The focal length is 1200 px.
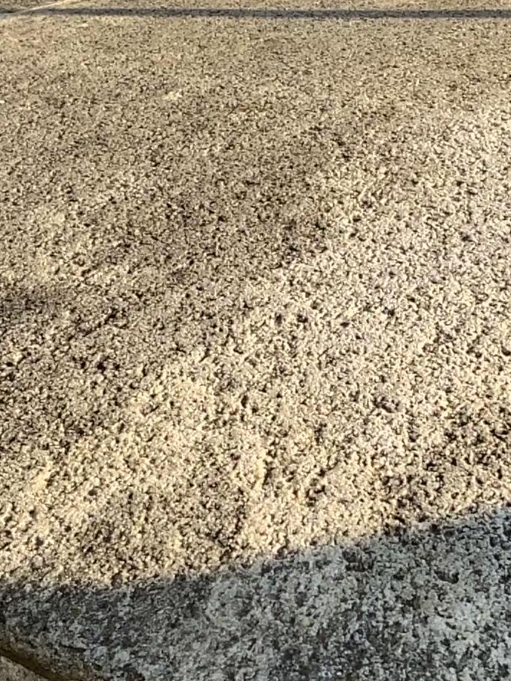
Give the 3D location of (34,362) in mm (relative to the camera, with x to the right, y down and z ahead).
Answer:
(-144, 14, 791)

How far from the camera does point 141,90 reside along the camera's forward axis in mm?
1304

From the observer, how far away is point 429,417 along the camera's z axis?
684 mm

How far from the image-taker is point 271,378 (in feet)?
2.43

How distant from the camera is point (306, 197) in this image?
1.00 metres

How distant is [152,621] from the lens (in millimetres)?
562

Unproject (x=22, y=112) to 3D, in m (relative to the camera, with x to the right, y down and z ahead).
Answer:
(-0.24, -0.24, 1.26)

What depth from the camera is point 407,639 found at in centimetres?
53

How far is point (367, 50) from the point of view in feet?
4.57

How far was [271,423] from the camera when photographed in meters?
0.70

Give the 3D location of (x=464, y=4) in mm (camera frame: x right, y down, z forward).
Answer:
(279, -448, 1600)

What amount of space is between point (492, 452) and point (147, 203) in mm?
463

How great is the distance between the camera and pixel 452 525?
1.96 feet
